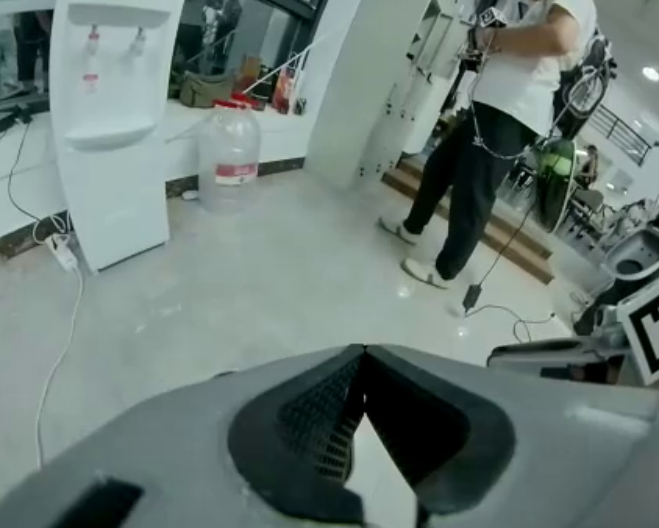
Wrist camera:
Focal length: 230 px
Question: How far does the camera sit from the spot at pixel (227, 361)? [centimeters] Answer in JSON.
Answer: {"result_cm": 62.7}

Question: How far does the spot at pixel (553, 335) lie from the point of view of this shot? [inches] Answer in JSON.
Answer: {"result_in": 42.9}

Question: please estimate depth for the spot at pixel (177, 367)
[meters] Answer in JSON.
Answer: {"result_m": 0.568}

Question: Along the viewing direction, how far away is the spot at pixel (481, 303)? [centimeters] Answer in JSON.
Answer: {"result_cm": 113.4}

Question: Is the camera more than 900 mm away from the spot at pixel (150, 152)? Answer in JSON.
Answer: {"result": false}

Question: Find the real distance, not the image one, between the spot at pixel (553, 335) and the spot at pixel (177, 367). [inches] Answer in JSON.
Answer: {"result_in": 73.3}

